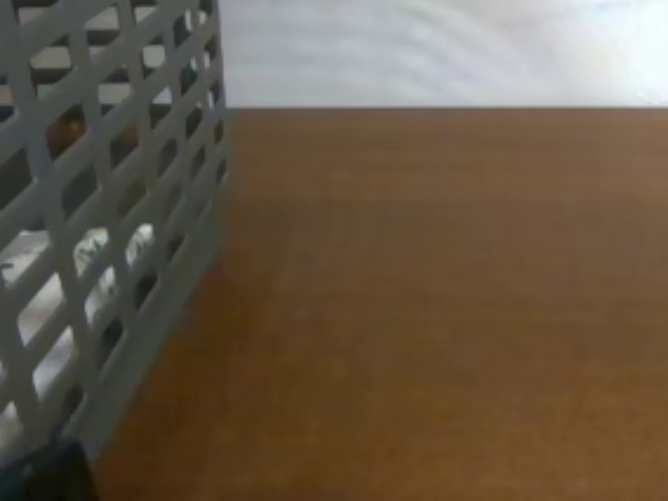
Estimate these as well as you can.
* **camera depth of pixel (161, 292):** 380 millimetres
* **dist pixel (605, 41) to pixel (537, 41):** 54 millimetres
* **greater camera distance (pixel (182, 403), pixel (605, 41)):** pixel (605, 41)
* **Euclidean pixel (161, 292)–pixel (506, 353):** 167 millimetres
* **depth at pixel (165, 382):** 386 millimetres
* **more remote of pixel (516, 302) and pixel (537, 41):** pixel (537, 41)
